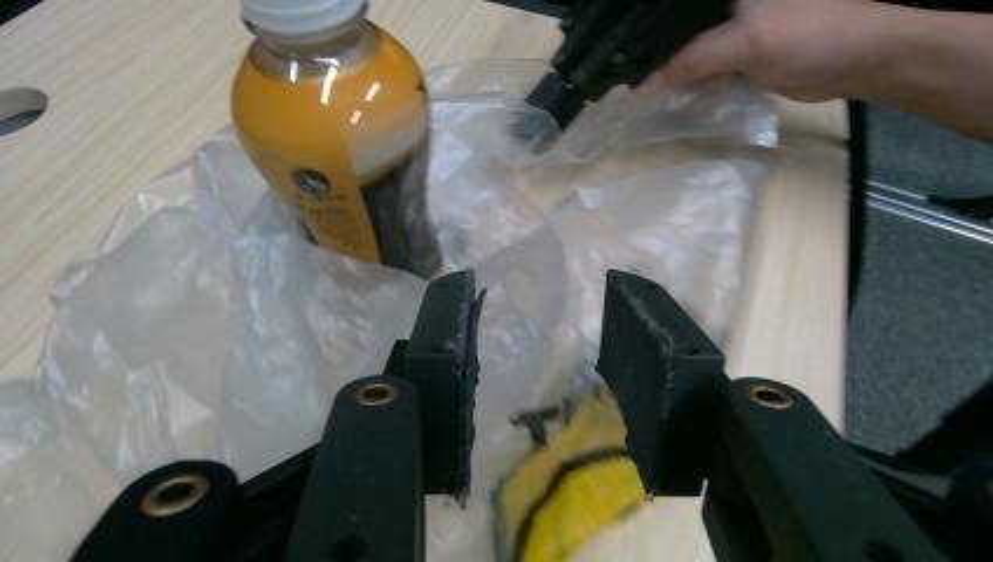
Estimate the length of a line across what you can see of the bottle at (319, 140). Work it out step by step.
True size: about 5.4 cm
Edges: (242, 146), (426, 132)
Apparent size = sqrt((426 - 242)^2 + (146 - 132)^2) = 185 px
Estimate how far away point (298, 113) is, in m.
0.14
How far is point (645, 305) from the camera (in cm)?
9.0
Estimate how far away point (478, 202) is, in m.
0.29
